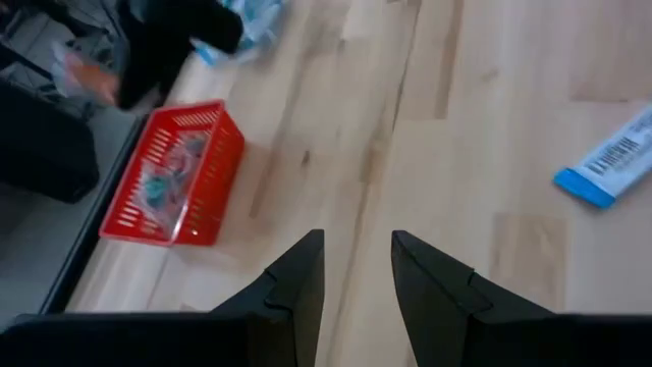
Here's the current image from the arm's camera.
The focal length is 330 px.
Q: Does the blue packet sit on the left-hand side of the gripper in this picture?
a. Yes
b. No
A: b
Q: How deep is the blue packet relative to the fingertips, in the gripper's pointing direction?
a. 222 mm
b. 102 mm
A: b
